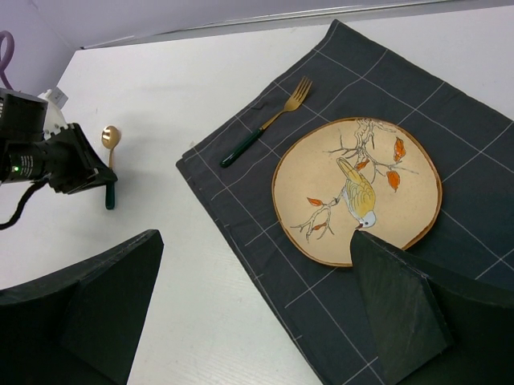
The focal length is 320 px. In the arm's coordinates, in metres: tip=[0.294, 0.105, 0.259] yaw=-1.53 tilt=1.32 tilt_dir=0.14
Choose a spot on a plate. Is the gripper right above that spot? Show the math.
Plate: at (359, 172)
Where the gripper would land: (331, 299)
Gap right in the picture: about 0.051 m
Gap up in the picture: about 0.154 m
Picture right, in the arm's axes = (cos(yaw), sin(yaw)) = (cos(-1.53), sin(-1.53)) = (0.041, -0.999)
Picture up, in the arm's axes = (-sin(yaw), cos(yaw)) = (0.999, 0.041)
Move = gap right * picture right + gap up * picture up = 0.051 * (0.041, -0.999) + 0.154 * (0.999, 0.041) = (0.156, -0.045) m
Goal = tip + move = (0.294, 0.105) + (0.156, -0.045) = (0.450, 0.060) m
Length of the move = sqrt(0.156^2 + (-0.045)^2) = 0.162 m
Lined up (within 0.02 m)? 0.162 >= 0.02, so no
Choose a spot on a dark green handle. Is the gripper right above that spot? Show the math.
Dark green handle: at (252, 138)
Where the gripper would land: (331, 299)
Gap right in the picture: about -0.097 m
Gap up in the picture: about 0.242 m
Picture right, in the arm's axes = (cos(yaw), sin(yaw)) = (cos(-1.53), sin(-1.53)) = (0.041, -0.999)
Picture up, in the arm's axes = (-sin(yaw), cos(yaw)) = (0.999, 0.041)
Move = gap right * picture right + gap up * picture up = -0.097 * (0.041, -0.999) + 0.242 * (0.999, 0.041) = (0.238, 0.107) m
Goal = tip + move = (0.294, 0.105) + (0.238, 0.107) = (0.532, 0.212) m
Length of the move = sqrt(0.238^2 + 0.107^2) = 0.261 m
Lined up (within 0.02 m)? 0.261 >= 0.02, so no
